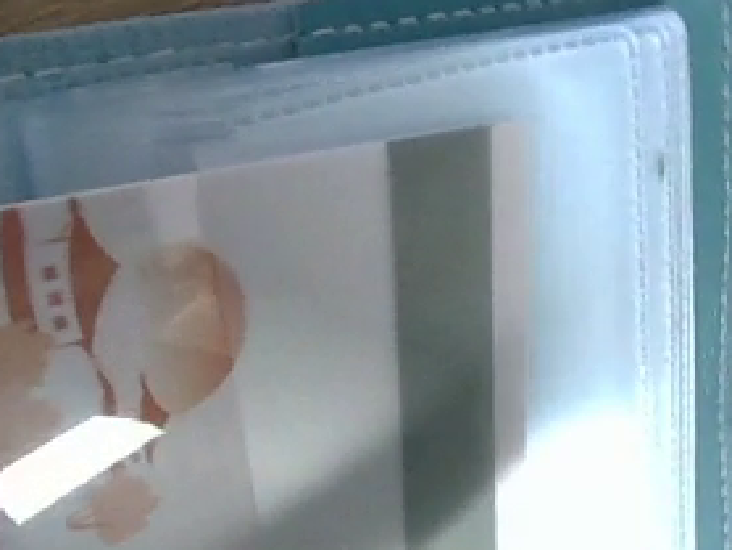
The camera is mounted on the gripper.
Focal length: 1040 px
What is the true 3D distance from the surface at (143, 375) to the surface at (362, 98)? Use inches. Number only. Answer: 1.1
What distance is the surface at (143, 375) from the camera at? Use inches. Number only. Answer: 3.1
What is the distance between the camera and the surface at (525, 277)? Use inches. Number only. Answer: 3.9
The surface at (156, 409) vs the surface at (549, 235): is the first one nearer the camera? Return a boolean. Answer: true
